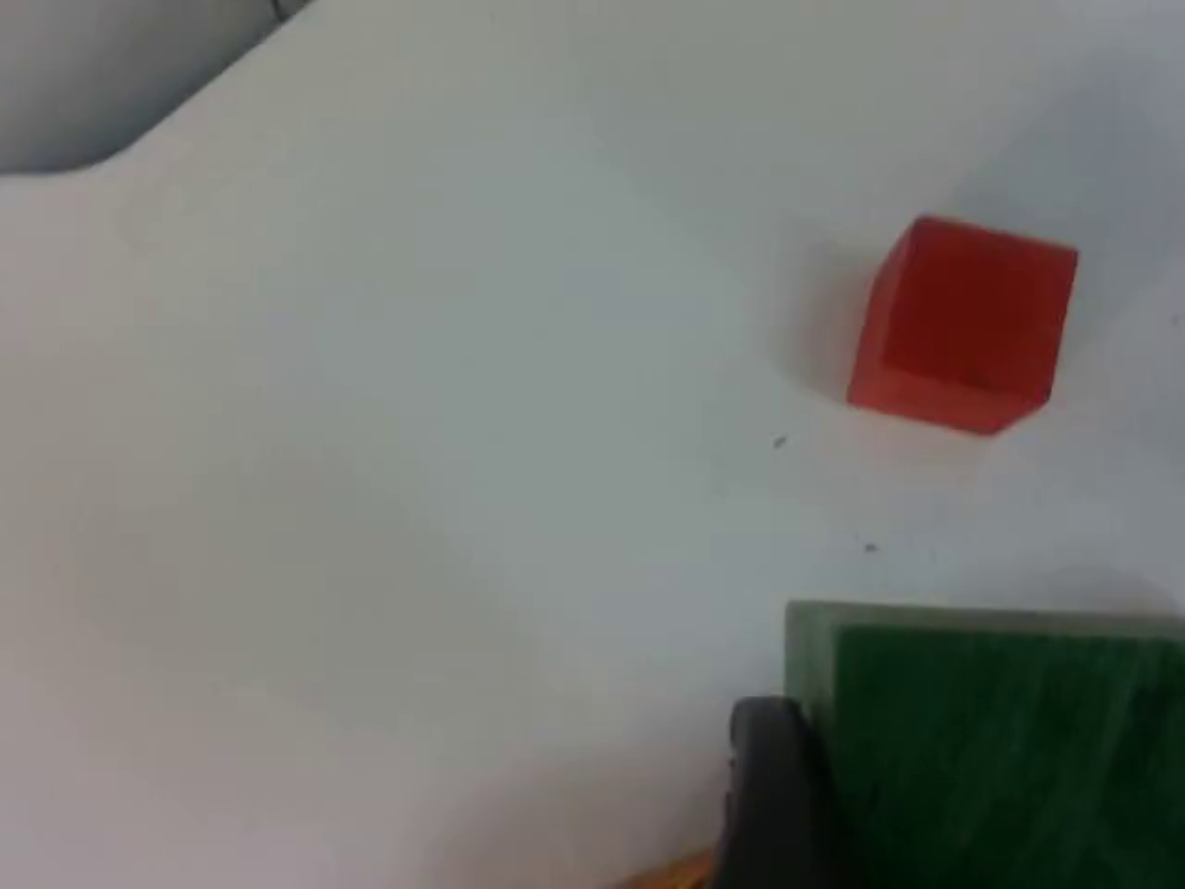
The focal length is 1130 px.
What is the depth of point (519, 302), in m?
0.38
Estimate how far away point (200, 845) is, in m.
0.35
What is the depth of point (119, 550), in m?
0.37
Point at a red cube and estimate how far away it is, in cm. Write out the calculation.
Position in the image: (963, 328)
Endpoints: (941, 425), (985, 228)
Size in the image = sqrt((985 - 941)^2 + (425 - 228)^2) = 202 px
True size: about 6.3 cm
Depth = focal length * true size / size in the image = 1130 * 6.3 / 202 = 35.2 cm
